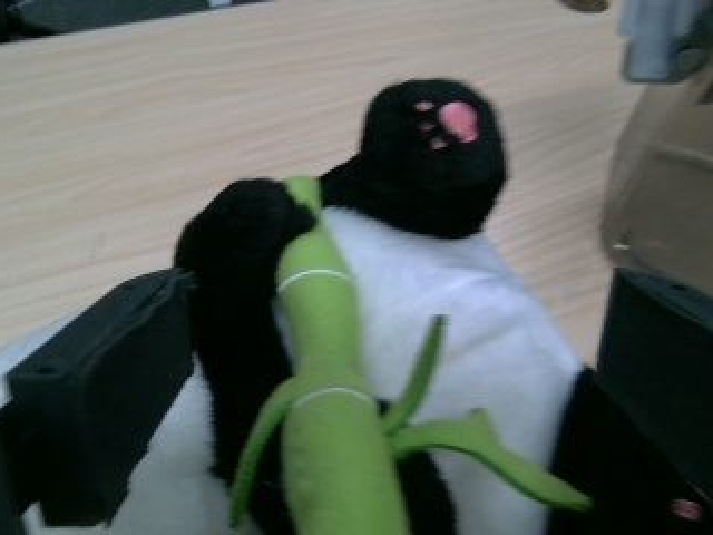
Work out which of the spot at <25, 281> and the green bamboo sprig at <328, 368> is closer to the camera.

the green bamboo sprig at <328, 368>

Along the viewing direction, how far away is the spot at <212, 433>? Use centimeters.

13.1 centimeters

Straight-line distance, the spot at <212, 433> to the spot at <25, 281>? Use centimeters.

17.6 centimeters

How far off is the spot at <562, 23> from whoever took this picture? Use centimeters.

41.9 centimeters

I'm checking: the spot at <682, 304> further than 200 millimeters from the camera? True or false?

false

